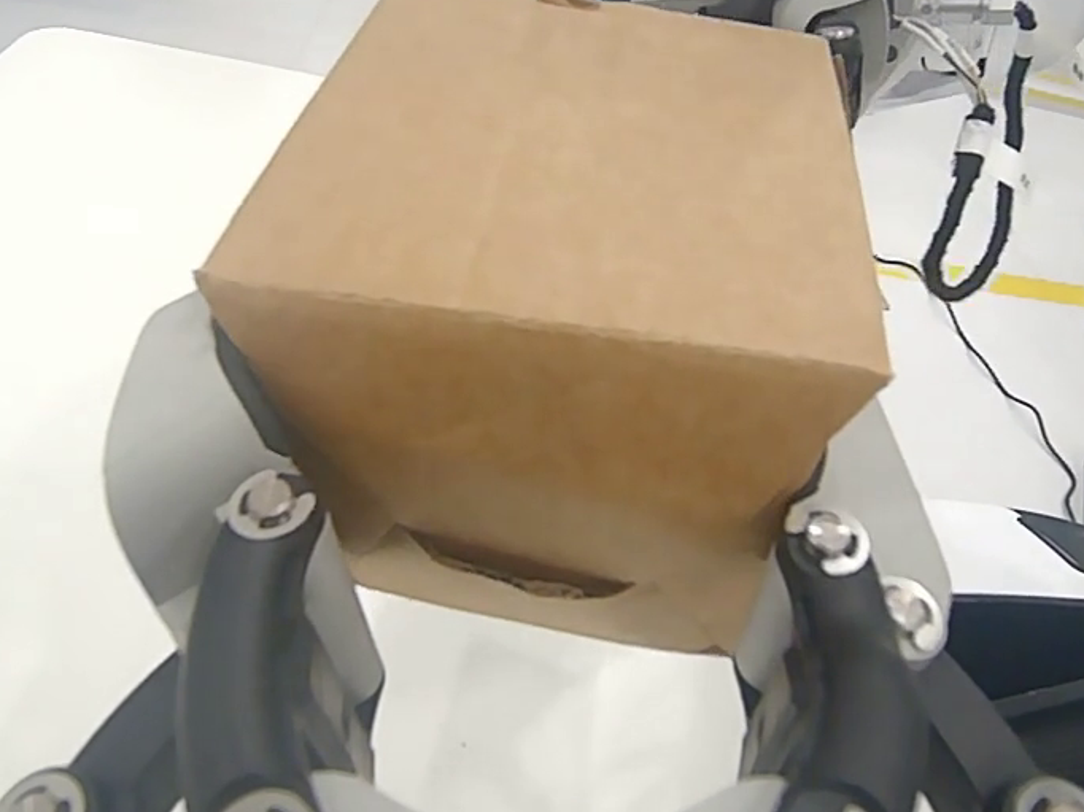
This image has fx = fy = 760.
To fit around the carton, the fingers should spread 3.0 inches.
Relative to the camera, the carton sits at a depth of 3.4 inches.
